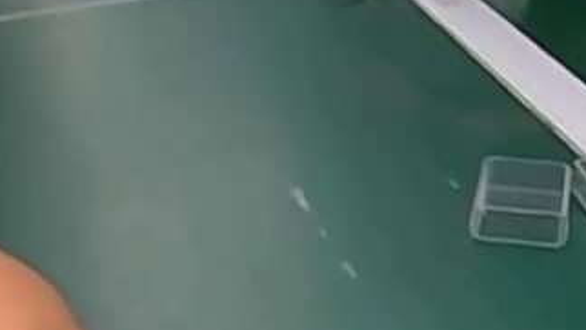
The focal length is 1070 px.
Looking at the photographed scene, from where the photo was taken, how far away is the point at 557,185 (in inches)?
19.21

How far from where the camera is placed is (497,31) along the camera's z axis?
2.172 ft

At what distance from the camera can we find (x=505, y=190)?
1.613 ft

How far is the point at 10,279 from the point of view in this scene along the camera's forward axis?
335 mm

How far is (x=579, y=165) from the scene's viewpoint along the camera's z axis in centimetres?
50.4

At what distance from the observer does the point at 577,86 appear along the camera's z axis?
0.592 meters
